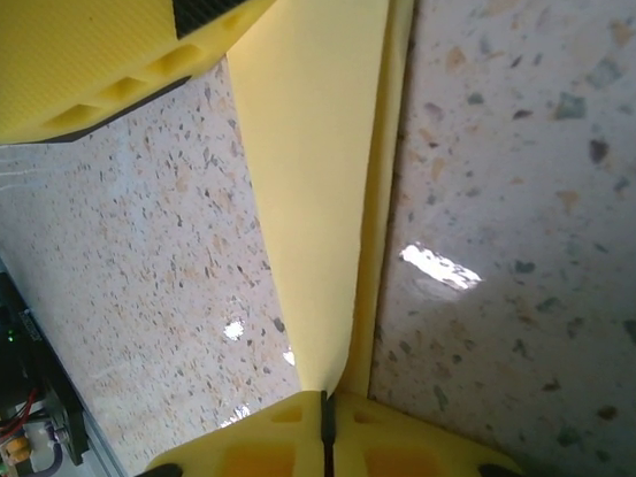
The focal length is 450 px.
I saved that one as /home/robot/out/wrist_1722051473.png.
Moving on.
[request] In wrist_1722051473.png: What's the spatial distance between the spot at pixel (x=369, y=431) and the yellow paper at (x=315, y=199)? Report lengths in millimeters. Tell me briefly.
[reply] Approximately 40 mm.
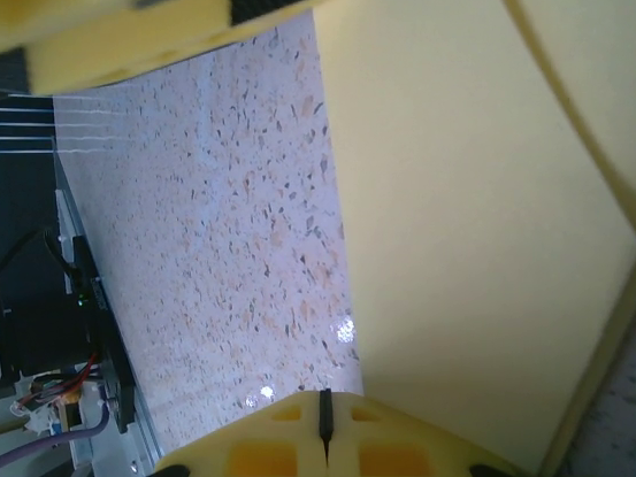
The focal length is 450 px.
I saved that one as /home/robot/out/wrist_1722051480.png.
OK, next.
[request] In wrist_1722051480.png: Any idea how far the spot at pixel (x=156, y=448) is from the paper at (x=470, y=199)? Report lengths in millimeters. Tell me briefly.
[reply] Estimated: 299 mm.
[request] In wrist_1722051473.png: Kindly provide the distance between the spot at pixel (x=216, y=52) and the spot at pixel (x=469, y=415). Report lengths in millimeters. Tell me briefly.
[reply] Close to 79 mm.
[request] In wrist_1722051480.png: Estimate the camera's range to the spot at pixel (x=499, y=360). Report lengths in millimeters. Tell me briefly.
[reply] Approximately 63 mm.
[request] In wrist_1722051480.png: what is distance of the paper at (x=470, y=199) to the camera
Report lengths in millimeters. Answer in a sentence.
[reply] It's 63 mm away.
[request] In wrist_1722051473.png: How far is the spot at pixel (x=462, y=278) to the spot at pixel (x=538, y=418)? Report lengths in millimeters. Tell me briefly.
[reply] Roughly 22 mm in a straight line.
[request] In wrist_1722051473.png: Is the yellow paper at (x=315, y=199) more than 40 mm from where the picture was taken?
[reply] yes
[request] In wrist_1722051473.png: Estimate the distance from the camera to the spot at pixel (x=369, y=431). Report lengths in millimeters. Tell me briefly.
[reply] 71 mm, roughly.
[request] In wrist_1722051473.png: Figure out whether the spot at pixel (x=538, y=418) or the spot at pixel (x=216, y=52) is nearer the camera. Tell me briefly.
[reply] The spot at pixel (x=538, y=418), it seems.
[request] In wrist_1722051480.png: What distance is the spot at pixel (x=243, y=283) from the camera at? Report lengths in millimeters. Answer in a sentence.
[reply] It's about 140 mm away.
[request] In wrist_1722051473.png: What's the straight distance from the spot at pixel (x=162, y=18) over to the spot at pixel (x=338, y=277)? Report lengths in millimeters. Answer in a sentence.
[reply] The distance is about 51 mm.
